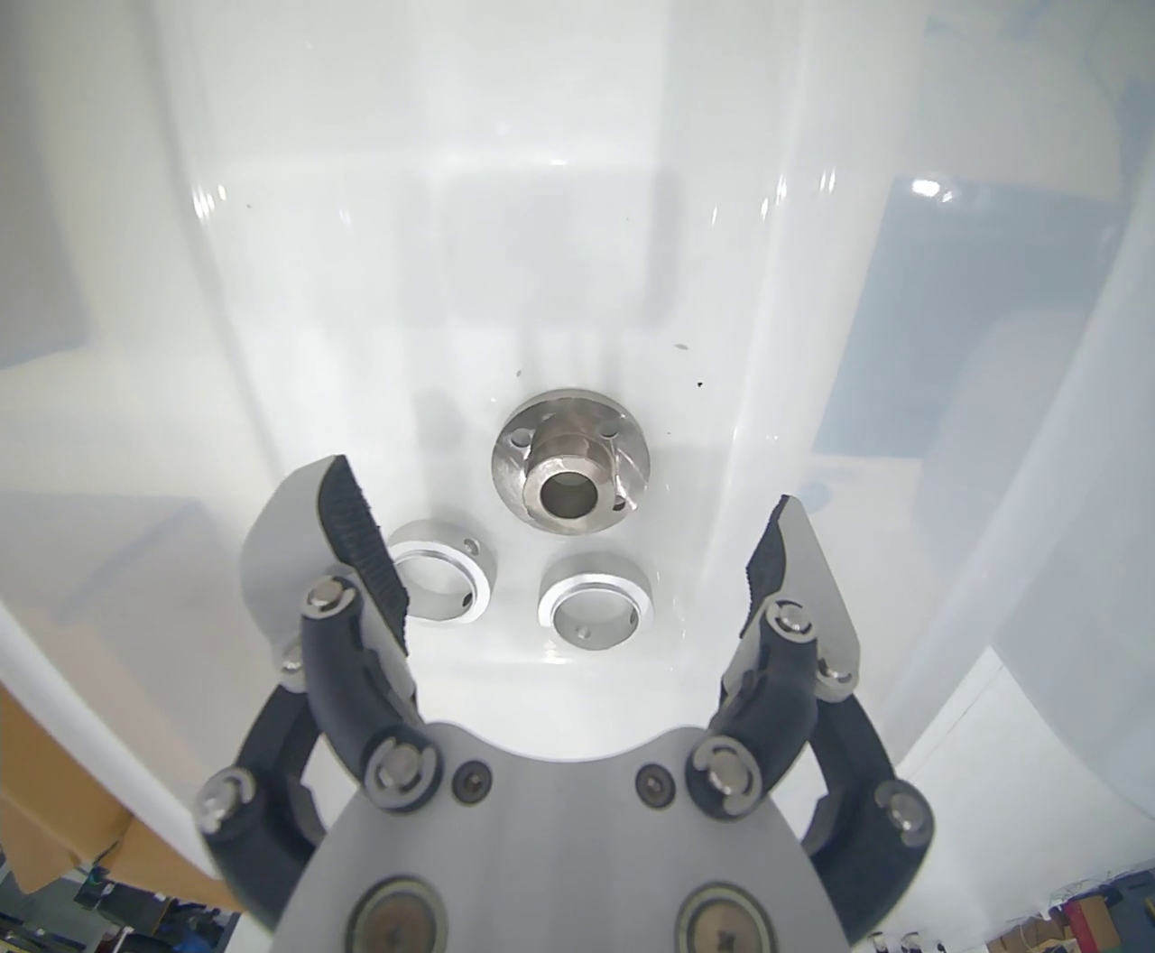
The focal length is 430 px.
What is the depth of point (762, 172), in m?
0.114
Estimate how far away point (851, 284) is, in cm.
12.5
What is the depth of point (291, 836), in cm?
6.2
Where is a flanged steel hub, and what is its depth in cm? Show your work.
Location: (569, 475)
Edges: (502, 428), (640, 497)
Span in the image = sqrt((640 - 502)^2 + (497 - 428)^2) = 154 px
Physical span ≈ 5.2 cm
Distance = focal length * physical span / span in the image = 430 * 5.2 / 154 = 14.5 cm
